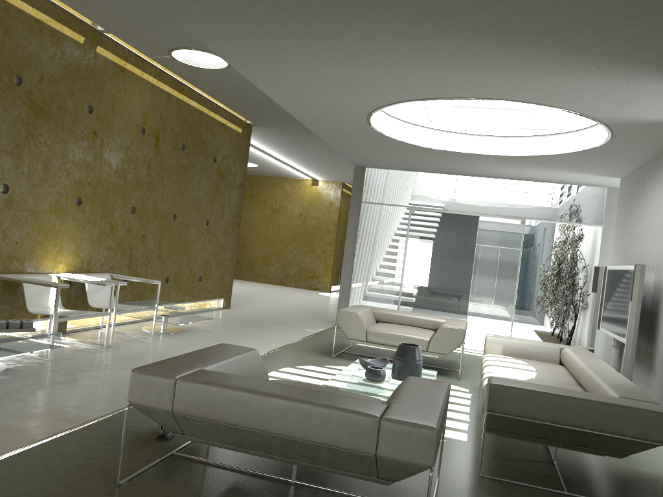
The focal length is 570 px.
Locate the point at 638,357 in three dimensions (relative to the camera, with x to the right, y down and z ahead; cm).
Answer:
(317, 113, 593)

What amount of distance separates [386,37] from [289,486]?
9.27 feet

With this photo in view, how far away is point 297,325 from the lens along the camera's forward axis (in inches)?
359

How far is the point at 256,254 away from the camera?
17.6m

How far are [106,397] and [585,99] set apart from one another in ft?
14.2

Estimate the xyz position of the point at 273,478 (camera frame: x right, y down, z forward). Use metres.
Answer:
(-0.31, 1.24, 3.08)

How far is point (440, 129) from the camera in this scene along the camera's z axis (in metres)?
7.24

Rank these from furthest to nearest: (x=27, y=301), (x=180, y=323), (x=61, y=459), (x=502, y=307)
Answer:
(x=502, y=307)
(x=180, y=323)
(x=27, y=301)
(x=61, y=459)

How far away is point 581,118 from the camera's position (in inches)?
240

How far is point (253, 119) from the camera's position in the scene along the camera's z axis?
974 centimetres

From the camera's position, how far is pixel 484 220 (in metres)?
8.98

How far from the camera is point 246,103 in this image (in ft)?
28.4

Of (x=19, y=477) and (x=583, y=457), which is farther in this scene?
(x=583, y=457)

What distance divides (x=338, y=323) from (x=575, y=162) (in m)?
3.52

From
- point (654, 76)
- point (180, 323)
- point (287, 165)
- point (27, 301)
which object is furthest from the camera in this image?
point (287, 165)

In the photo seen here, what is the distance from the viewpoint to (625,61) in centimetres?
371

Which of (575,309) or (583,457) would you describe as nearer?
(583,457)

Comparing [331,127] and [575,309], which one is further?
[575,309]

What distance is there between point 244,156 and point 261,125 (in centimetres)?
62

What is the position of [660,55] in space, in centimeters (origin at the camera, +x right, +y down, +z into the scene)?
(204, -119, 356)

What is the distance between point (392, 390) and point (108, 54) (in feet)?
15.7

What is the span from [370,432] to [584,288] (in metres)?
8.09

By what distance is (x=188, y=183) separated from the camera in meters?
8.40
